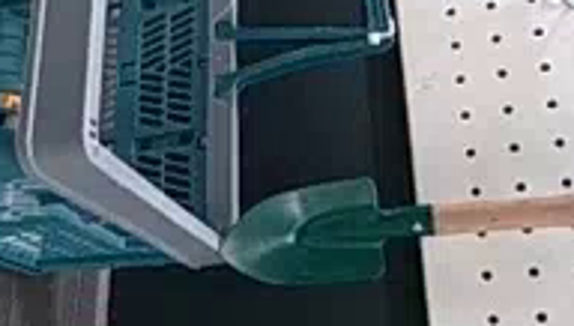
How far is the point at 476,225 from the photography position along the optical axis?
36.6 centimetres

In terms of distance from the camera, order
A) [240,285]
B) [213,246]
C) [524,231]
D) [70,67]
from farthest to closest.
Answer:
[240,285], [524,231], [213,246], [70,67]

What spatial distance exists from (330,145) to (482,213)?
18.2 cm

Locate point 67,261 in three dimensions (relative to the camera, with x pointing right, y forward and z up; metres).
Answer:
(-0.147, 0.422, -0.066)

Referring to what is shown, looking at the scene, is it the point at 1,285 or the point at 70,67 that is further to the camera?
the point at 1,285

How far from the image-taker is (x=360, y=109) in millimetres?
528

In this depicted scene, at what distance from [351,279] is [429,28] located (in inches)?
8.66

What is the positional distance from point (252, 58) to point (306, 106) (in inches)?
2.45

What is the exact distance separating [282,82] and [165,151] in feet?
0.48

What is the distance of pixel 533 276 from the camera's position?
436 millimetres

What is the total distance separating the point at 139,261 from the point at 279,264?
0.09 meters

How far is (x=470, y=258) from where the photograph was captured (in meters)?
0.45

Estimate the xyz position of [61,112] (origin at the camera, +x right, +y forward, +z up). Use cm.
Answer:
(-8.8, 24.5, 2.0)

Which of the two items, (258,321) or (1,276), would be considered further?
(258,321)

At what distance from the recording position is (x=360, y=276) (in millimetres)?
402

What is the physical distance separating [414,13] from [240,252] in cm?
25.2

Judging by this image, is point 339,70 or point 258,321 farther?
point 339,70

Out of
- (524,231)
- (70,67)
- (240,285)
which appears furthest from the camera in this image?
(240,285)

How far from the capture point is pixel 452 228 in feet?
1.22

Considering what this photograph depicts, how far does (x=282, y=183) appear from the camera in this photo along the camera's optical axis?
0.52 meters

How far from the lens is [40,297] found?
1.478ft

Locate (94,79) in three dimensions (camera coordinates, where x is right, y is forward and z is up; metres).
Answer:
(-0.077, 0.254, 0.033)

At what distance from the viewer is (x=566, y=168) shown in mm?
453
